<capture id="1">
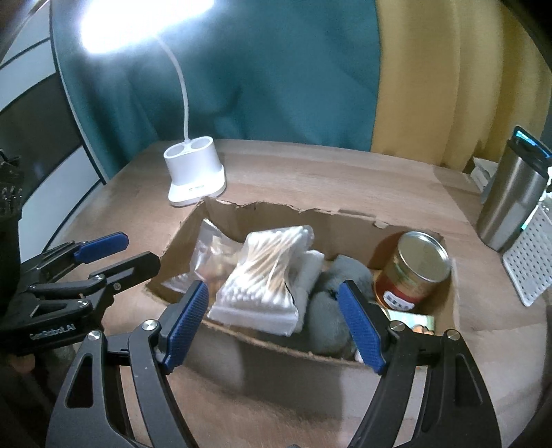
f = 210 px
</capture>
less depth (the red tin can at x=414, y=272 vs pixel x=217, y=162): red tin can at x=414, y=272
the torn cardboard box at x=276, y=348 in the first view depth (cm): 11.4
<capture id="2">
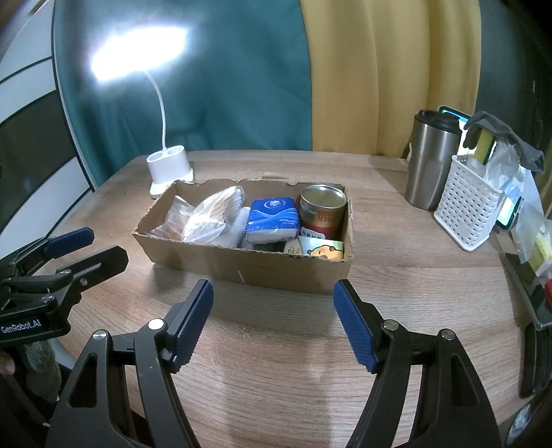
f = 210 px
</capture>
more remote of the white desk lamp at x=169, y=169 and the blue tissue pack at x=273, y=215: white desk lamp
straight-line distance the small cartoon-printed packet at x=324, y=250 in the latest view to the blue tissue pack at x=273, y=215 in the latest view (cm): 6.7
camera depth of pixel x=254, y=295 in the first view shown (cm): 14.0
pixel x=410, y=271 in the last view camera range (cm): 22.6
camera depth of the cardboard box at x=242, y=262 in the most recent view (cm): 20.3
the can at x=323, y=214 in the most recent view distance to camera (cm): 22.5
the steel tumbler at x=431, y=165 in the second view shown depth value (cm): 25.4
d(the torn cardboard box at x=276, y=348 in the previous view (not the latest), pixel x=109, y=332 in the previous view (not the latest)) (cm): 22.7
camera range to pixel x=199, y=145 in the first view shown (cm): 33.3
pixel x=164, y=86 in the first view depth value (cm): 38.3
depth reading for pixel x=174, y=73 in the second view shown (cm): 39.5
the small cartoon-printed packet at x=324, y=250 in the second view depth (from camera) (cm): 21.8
